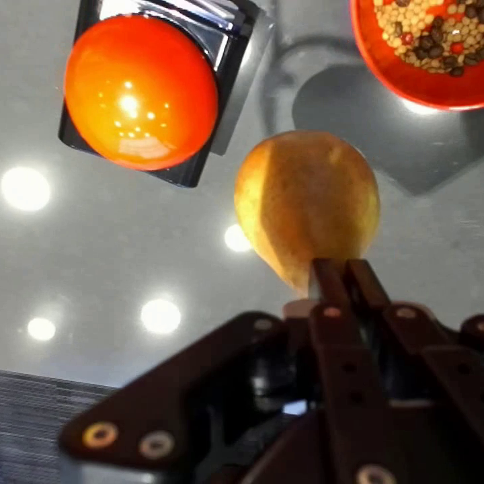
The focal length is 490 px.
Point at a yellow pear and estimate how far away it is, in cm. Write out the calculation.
Location: (306, 197)
Endpoints: (249, 240), (366, 162)
Size in pixels = sqrt((366 - 249)^2 + (240 - 162)^2) = 141 px
Real size: about 5.7 cm
Distance from the camera = focal length * real size / size in pixels = 490 * 5.7 / 141 = 19.8 cm
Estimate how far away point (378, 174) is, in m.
0.399
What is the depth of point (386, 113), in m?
0.372
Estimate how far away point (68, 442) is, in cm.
8.2
